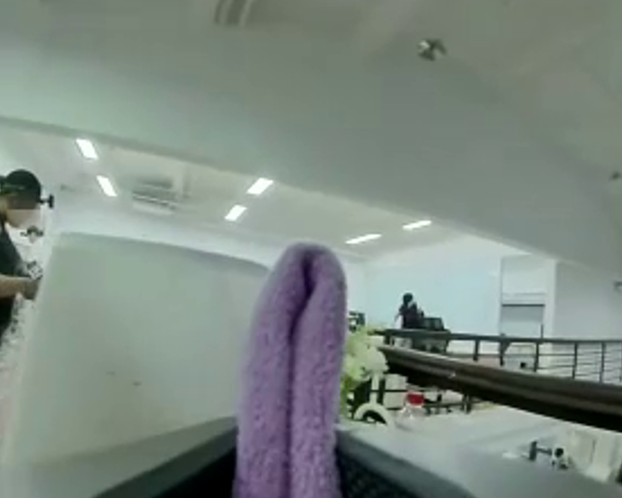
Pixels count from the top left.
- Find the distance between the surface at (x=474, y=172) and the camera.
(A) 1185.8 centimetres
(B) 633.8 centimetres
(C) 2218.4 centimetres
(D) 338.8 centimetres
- D
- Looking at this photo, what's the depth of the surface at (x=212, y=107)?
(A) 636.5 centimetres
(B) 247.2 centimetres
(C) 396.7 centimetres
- B
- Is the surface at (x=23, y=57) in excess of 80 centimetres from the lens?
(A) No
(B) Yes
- B
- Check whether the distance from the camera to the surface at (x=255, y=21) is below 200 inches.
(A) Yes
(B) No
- A
